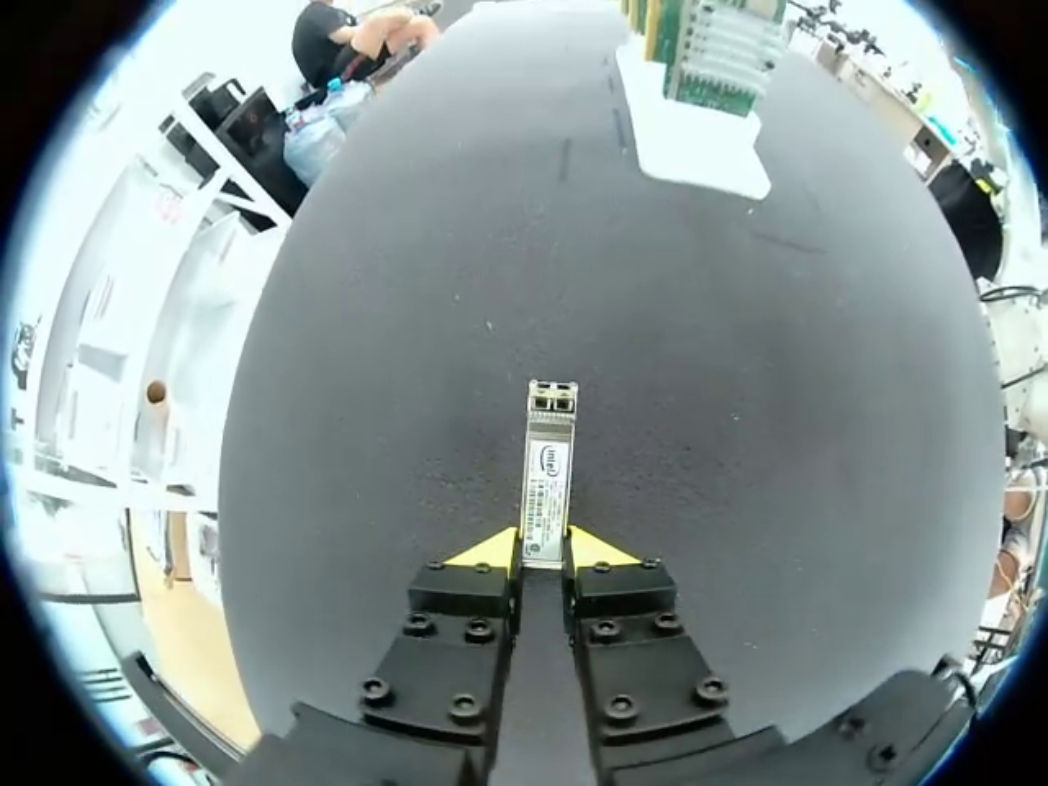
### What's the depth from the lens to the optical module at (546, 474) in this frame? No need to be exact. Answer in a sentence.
The z-distance from the camera to the optical module at (546, 474) is 0.10 metres.

